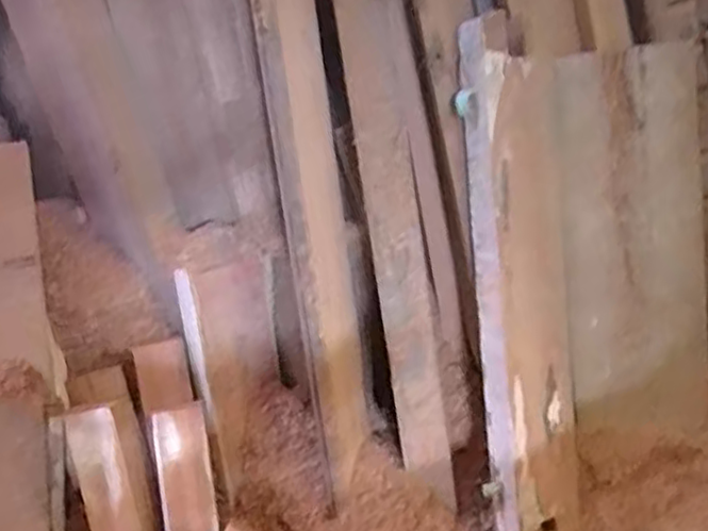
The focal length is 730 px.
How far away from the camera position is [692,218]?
120.5 cm

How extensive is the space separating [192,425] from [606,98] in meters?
0.79

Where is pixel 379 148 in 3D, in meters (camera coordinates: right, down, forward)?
(0.035, -0.161, 1.004)

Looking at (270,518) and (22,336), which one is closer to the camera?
(22,336)

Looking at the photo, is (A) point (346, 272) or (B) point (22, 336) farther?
(A) point (346, 272)

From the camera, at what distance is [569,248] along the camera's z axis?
1136mm

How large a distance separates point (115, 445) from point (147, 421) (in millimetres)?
53

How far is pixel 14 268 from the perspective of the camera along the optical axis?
928mm

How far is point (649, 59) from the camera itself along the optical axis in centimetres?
113.1

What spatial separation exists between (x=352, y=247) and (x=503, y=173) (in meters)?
0.26

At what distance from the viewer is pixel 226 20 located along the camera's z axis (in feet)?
3.17

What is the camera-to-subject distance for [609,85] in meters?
1.12

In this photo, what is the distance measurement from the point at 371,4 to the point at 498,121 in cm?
23.5

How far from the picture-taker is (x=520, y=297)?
1054 millimetres

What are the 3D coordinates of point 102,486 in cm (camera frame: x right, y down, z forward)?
(-33.7, 29.7, 99.4)

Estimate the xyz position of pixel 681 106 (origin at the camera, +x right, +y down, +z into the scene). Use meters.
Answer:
(0.524, -0.254, 1.159)

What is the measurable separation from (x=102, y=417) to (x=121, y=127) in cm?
42.6

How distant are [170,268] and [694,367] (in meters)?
0.88

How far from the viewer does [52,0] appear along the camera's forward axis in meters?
0.97

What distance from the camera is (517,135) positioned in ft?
3.40
